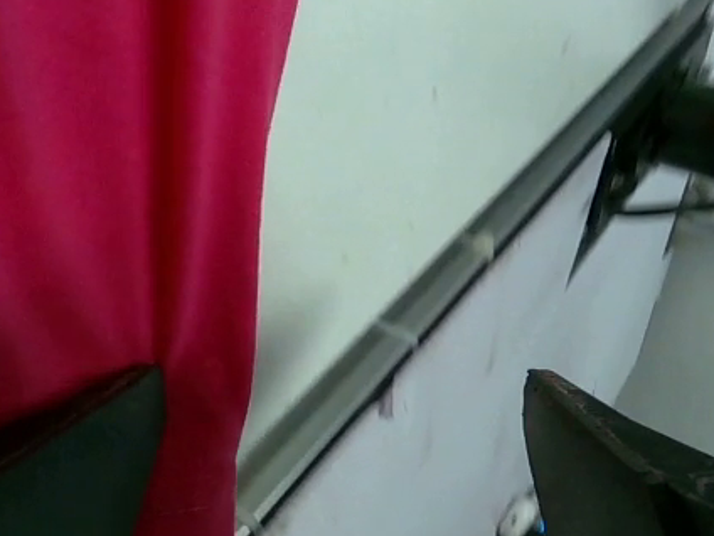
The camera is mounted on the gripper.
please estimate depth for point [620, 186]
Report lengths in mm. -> roughly 434 mm
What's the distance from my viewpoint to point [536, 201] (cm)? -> roughly 31.3 cm
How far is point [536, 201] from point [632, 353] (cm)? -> roughly 70.9 cm
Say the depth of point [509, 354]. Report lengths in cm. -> roughly 38.1 cm
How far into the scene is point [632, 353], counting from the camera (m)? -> roughly 0.933 m
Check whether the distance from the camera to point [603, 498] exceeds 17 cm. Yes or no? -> no
